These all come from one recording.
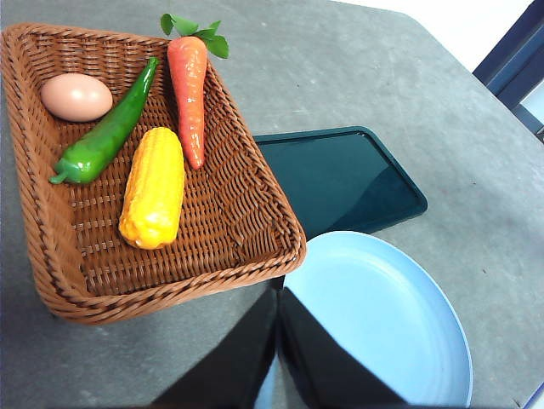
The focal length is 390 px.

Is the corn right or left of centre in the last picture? left
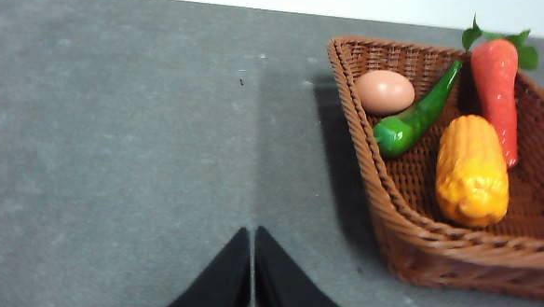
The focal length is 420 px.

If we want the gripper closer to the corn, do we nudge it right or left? right
